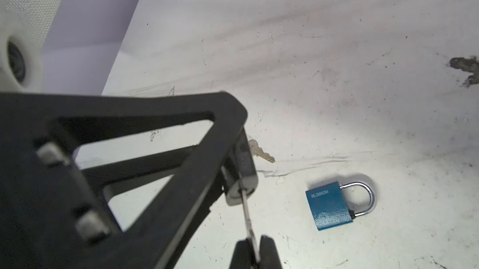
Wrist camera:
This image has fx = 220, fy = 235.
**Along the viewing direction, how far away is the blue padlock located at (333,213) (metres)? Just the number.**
0.217

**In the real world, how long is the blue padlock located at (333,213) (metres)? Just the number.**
0.062

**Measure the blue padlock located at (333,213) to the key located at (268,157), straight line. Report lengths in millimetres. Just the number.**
91

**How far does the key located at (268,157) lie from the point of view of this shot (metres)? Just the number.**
0.271

